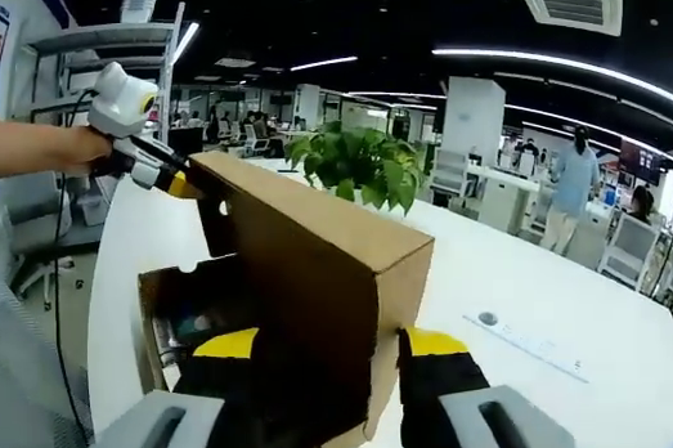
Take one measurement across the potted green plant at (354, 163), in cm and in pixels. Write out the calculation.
Actual size ~ 37.1 cm
Opposite edges: (289, 147), (421, 180)
Size in pixels = sqrt((421 - 289)**2 + (180 - 147)**2) = 136 px
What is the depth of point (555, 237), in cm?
191.8
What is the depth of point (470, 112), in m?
4.776
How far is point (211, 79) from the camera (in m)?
5.590
